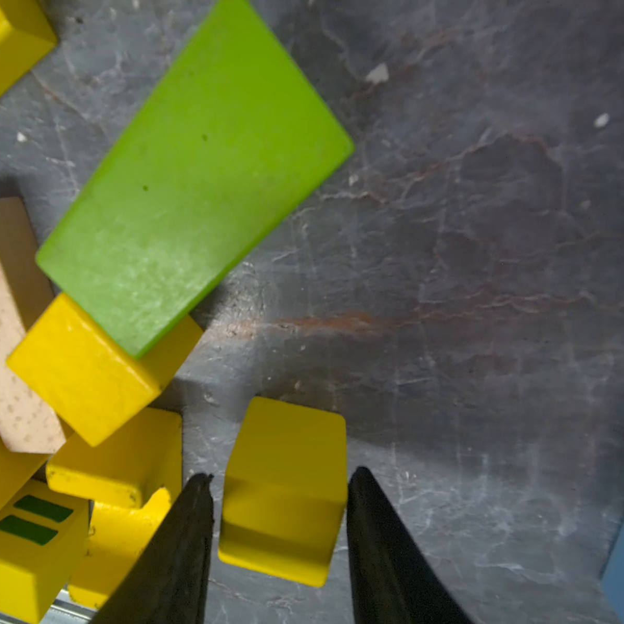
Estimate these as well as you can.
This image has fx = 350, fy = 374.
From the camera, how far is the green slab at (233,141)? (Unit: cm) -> 5.9 centimetres, roughly.
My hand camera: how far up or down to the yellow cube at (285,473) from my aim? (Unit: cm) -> Moving 1.3 centimetres up aligns it.
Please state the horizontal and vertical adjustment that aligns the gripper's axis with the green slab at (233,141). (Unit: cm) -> Needs 0.8 centimetres left and 8.4 centimetres up to point at the green slab at (233,141).
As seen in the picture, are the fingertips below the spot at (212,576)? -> No.
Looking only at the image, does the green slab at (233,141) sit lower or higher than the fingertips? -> In the image, the green slab at (233,141) appears higher than the fingertips.
